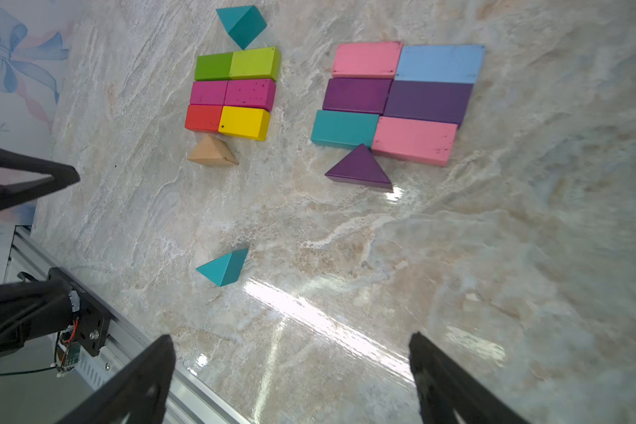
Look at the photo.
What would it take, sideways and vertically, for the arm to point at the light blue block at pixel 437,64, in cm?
right 11.8 centimeters, then up 10.1 centimeters
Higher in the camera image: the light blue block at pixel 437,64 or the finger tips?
the light blue block at pixel 437,64
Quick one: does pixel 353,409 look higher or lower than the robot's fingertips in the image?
lower
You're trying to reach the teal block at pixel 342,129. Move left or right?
right
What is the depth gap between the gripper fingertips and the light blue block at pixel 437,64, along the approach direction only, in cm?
17.0 centimeters
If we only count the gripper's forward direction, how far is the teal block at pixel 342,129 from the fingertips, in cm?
17.8 centimeters
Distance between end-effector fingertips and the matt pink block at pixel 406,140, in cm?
18.2 centimeters
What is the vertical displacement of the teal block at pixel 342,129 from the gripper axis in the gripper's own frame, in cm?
up 5.0 centimeters
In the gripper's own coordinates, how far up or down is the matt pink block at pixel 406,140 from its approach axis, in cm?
up 4.6 centimeters
